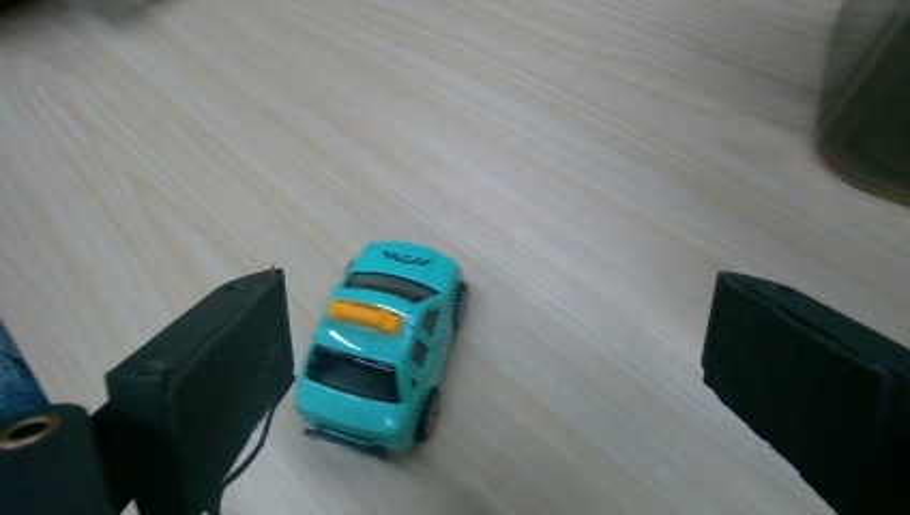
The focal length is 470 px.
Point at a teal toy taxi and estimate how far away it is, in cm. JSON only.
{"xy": [380, 348], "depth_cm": 12.4}
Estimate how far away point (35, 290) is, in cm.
18.4
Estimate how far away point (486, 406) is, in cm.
14.6
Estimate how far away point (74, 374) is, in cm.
16.4
